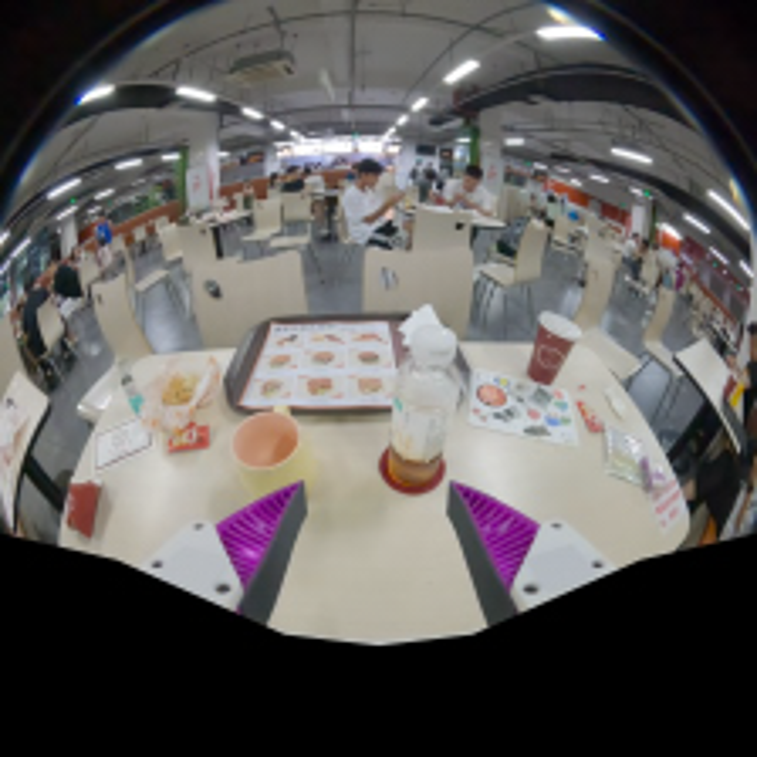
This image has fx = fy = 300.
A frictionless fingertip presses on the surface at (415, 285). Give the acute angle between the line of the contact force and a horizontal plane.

16°.

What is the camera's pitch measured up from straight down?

50°.

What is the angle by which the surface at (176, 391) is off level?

17°.

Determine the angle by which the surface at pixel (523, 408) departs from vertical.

89°.

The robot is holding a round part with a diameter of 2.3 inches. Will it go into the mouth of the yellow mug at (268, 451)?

Yes.

